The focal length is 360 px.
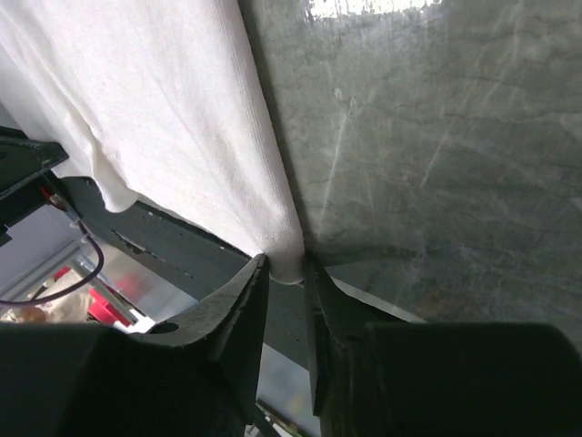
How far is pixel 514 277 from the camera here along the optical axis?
87 mm

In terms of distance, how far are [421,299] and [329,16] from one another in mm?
90

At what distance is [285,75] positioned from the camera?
8.9 centimetres

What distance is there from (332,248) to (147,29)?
92 mm

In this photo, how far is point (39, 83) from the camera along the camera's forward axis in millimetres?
179

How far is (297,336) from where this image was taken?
0.223m

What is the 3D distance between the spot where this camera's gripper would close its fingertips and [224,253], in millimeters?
69

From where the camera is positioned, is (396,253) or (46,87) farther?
(46,87)

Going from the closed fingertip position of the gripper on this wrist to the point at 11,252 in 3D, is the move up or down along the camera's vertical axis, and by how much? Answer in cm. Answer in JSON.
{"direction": "down", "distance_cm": 5.1}

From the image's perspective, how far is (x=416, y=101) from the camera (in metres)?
0.072

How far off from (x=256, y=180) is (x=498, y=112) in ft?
0.241

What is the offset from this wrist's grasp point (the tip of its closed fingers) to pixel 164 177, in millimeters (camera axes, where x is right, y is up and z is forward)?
(-59, 37, 23)

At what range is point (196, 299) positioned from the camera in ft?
1.086

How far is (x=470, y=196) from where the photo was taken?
7.9cm

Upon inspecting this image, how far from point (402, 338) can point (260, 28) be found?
3.04 inches

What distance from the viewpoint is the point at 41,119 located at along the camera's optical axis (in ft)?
0.788

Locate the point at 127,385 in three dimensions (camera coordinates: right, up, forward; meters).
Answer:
(-0.020, -0.020, 0.042)

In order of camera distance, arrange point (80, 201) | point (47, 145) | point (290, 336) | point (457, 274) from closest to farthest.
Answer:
1. point (457, 274)
2. point (290, 336)
3. point (47, 145)
4. point (80, 201)

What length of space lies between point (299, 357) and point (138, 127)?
0.181 m

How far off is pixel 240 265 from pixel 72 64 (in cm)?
12.5

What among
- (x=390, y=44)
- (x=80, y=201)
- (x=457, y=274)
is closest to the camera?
(x=390, y=44)

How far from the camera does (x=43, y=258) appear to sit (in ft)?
2.429

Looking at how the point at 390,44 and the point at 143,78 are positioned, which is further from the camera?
the point at 143,78

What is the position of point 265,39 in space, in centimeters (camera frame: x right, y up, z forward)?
(-0.8, 4.2, 8.5)

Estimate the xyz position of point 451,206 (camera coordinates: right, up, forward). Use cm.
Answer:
(3.6, 0.3, 8.5)

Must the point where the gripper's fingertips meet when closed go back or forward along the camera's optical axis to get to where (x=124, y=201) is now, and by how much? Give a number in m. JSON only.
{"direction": "forward", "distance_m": 0.066}

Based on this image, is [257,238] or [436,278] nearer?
[436,278]
